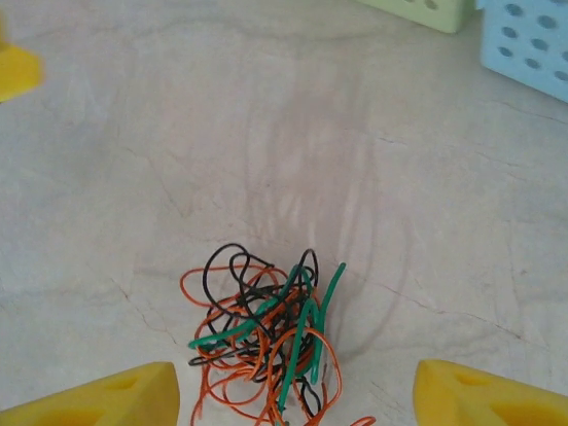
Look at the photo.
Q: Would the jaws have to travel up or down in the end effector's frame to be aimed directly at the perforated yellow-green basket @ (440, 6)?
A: The gripper should go up.
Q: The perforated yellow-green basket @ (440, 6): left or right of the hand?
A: Right, I think.
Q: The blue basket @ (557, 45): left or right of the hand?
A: Right, I think.
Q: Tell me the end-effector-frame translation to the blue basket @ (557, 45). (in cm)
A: Move the gripper 11.6 cm to the right, 6.7 cm up and 12.6 cm forward.
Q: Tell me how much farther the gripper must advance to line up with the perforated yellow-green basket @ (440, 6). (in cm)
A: Looks like 18.5 cm.
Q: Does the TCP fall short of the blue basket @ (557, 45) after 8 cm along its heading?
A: yes
